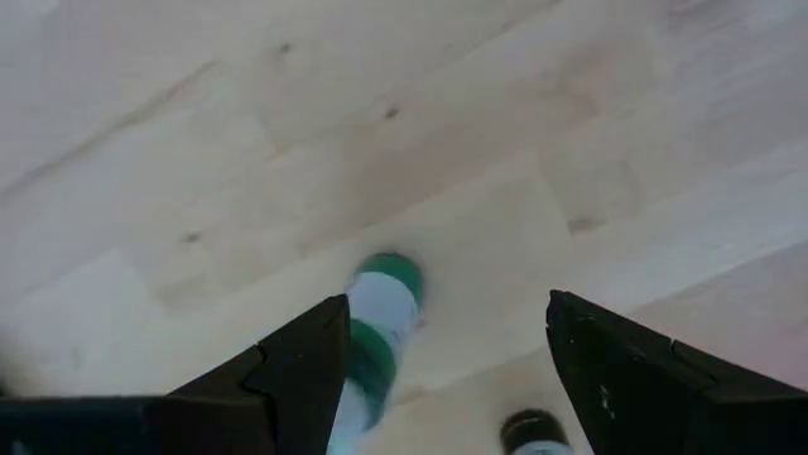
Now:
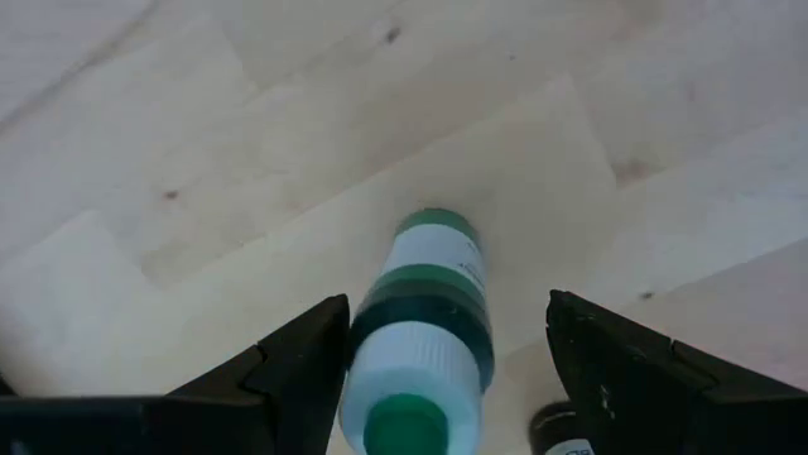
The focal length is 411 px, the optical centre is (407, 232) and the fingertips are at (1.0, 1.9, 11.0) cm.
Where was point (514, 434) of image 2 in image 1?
[488, 438]
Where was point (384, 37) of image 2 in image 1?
[384, 115]
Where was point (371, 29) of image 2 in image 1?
[374, 108]
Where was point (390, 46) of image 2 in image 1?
[390, 122]
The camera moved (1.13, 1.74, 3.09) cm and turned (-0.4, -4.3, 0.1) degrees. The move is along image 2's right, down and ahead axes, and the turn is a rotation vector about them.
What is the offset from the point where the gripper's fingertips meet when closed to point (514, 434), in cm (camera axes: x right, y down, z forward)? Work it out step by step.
Match in image 1: (488, 438)
Lens distortion: small
Corrected for the turn = (488, 438) rotated by (0.4, 4.3, -0.1) degrees = (521, 438)
Shift in x = 521 − 514 = 7 px, too small to triangulate
Depth by eye ≈ 18.7 cm
Right of the camera = (x − centre x) × depth / focal length = (514 − 407) × 18.7 / 411 = 4.9 cm
Down from the camera = (y − centre y) × depth / focal length = (434 − 232) × 18.7 / 411 = 9.2 cm
From the fingertips = (right, down, depth) − fingertips = (4.9, 9.2, 18.7) − (1.0, 1.9, 11.0) = (3.9, 7.3, 7.7) cm
Between the fingers? no
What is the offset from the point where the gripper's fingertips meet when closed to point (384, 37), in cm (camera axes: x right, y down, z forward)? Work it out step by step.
Match in image 1: (384, 115)
Lens distortion: small
Corrected for the turn = (384, 115) rotated by (0.4, 4.3, -0.1) degrees = (415, 112)
Shift in y = 112 − 37 = 75 px
Pixels from centre = 112 − 232 = -120 px
Depth = (focal length × move down − pixels from centre × move ahead) / shift = (411 × 1.74 − (-120) × 3.09) / 75 = (715.14 − (-370.8)) / 75 = 1085.94 / 75 = 14.5 cm
Right of the camera = (x − centre x) × depth / focal length = (384 − 407) × 14.5 / 411 = -0.8 cm
Down from the camera = (y − centre y) × depth / focal length = (37 − 232) × 14.5 / 411 = -6.9 cm
From the fingertips = (right, down, depth) − fingertips = (-0.8, -6.9, 14.5) − (1.0, 1.9, 11.0) = (-1.8, -8.8, 3.5) cm
Between the fingers? no
